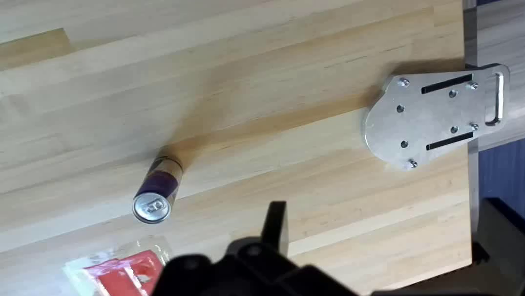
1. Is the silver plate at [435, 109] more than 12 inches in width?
Nope.
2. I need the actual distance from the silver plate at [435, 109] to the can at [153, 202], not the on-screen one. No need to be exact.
20 inches.
